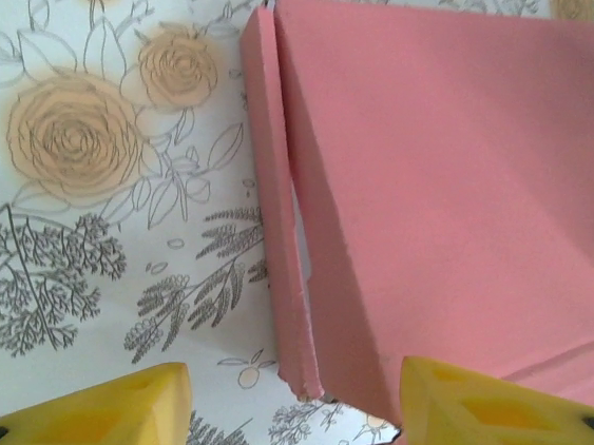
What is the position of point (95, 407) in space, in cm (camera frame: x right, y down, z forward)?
(-3.6, 3.3, 7.1)

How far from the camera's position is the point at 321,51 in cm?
13.2

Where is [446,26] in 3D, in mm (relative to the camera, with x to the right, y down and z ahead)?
(56, -73, 156)

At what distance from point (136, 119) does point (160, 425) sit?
10.1cm

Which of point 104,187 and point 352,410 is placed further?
point 352,410

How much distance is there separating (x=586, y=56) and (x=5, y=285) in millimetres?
241

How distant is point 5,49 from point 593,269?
203mm

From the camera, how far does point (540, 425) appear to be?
0.065m

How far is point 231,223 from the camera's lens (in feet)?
0.497

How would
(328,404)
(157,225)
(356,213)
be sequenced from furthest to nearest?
(328,404)
(157,225)
(356,213)

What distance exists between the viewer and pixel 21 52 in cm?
12.4

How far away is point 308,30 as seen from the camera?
0.132 metres

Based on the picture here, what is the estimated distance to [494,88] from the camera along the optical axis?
15.5 centimetres

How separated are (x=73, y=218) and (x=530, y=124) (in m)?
0.165

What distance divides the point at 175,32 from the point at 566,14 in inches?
8.35

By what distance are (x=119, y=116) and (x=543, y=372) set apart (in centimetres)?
15.5

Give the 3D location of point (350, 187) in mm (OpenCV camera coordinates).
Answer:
(16, -10, 121)

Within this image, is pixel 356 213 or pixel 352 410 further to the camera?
pixel 352 410

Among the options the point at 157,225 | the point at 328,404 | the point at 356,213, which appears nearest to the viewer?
the point at 356,213

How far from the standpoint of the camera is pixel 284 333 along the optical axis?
148 millimetres

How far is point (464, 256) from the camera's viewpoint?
12.5cm

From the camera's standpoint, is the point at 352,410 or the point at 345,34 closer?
the point at 345,34

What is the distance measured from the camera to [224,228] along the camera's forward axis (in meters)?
0.150
